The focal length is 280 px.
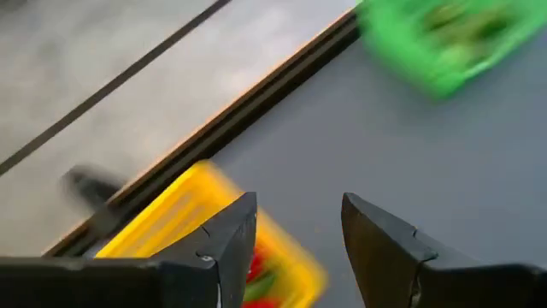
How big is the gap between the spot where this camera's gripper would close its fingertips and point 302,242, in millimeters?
123

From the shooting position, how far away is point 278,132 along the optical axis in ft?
0.860

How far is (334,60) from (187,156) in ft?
0.573

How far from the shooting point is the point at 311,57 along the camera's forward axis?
0.891ft

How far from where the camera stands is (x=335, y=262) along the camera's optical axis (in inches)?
8.34

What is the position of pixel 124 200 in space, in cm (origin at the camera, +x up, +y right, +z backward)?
(-3.9, -13.7, -24.8)

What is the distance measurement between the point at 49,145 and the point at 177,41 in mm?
863

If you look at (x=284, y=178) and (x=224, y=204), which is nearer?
(x=224, y=204)

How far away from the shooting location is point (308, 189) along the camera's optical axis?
237 millimetres

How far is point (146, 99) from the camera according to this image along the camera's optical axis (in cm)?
142.3

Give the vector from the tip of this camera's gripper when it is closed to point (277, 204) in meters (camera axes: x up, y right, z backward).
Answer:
(-0.022, -0.009, -0.127)

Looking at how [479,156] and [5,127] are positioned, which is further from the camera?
[5,127]

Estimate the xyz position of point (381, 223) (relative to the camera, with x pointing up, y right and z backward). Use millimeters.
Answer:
(-19, 30, -78)

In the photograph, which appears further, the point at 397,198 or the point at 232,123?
the point at 232,123

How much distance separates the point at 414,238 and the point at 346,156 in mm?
175

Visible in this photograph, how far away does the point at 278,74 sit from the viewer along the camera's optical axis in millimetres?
269

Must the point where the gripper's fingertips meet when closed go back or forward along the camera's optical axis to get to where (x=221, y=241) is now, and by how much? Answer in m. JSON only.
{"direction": "back", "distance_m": 0.044}

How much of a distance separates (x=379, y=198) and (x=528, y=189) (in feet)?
0.358

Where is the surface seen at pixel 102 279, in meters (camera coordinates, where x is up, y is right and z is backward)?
(-0.016, -0.022, -0.035)

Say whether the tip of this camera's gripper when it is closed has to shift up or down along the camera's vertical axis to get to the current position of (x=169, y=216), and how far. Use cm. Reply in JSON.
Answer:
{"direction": "down", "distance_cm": 2.3}

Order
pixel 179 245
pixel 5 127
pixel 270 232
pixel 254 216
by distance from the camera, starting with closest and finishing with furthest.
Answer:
pixel 179 245, pixel 254 216, pixel 270 232, pixel 5 127

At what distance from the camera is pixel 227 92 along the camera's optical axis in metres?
1.351

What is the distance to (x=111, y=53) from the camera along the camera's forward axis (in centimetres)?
163.7

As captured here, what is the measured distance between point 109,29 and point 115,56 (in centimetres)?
26.0

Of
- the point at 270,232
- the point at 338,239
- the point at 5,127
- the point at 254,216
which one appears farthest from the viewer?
the point at 5,127

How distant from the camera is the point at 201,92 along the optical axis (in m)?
1.379

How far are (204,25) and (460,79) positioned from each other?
1613mm
